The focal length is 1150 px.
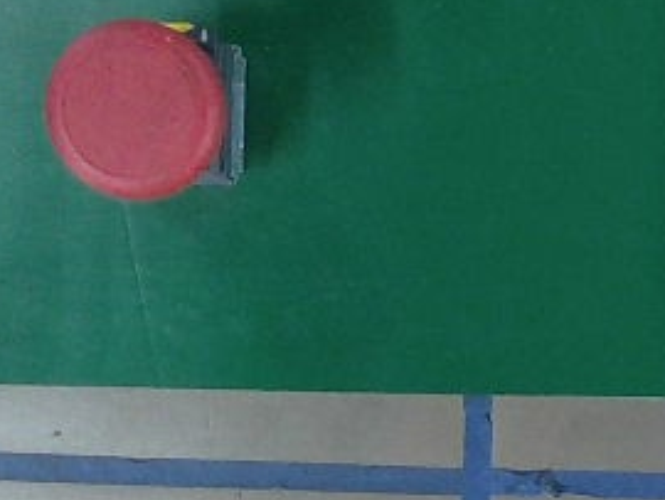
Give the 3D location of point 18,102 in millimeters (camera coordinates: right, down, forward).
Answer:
(-86, -41, 325)

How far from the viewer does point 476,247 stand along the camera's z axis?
1.055 feet

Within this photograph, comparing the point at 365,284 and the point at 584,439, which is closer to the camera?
the point at 365,284

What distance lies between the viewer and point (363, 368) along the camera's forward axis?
12.79 inches

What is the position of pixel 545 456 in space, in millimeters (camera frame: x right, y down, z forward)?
(75, 73, 400)

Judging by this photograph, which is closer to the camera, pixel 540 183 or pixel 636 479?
pixel 540 183

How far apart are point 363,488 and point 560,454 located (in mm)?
71

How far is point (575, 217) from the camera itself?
32.0cm

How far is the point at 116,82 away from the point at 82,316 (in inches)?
3.58

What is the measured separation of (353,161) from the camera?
0.322 meters

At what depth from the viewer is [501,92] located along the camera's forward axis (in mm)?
318

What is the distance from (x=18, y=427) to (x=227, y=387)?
11.6 centimetres

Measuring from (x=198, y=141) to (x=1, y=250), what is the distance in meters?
0.095

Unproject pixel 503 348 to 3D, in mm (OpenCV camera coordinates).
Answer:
(49, 28, 323)

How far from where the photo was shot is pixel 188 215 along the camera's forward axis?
32.5cm

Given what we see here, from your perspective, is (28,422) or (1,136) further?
(28,422)

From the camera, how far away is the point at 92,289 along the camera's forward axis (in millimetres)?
328

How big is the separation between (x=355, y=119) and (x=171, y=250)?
0.064m

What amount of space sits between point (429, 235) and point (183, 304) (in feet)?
0.237

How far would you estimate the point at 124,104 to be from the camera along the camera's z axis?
10.28 inches

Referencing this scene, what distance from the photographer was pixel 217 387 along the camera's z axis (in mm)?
327
